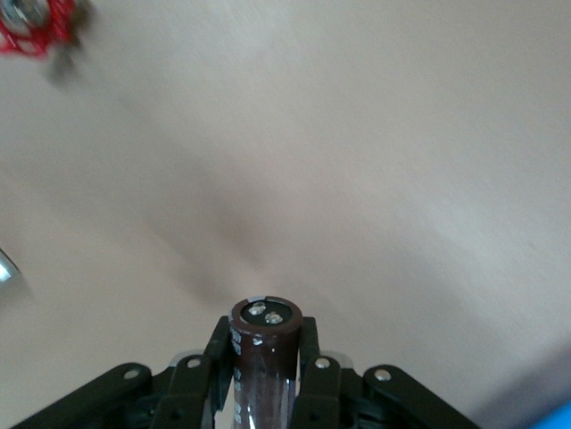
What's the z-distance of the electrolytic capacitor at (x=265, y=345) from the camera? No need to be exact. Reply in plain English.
131 millimetres from the camera.

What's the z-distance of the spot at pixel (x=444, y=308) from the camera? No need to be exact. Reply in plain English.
225 millimetres from the camera.

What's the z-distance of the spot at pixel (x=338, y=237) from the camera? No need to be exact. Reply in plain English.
216 millimetres from the camera.

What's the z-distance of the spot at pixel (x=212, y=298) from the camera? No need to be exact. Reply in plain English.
231 millimetres from the camera.

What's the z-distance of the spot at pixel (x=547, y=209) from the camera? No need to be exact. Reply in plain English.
205 millimetres from the camera.

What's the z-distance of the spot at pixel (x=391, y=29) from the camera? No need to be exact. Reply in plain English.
186 millimetres from the camera.

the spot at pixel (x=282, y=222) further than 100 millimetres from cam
yes

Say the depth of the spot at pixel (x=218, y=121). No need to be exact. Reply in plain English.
The depth is 203 millimetres.

